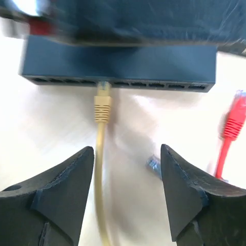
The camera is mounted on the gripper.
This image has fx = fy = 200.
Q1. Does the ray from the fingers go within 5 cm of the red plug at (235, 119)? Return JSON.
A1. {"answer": false}

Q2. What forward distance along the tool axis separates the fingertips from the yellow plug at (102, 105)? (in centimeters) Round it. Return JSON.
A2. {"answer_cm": 4}

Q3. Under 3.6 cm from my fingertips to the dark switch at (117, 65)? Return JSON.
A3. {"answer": false}

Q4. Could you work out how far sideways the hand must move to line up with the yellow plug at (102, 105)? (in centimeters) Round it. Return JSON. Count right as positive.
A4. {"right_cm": -2}

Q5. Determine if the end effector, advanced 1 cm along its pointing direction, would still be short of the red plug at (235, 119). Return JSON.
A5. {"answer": true}

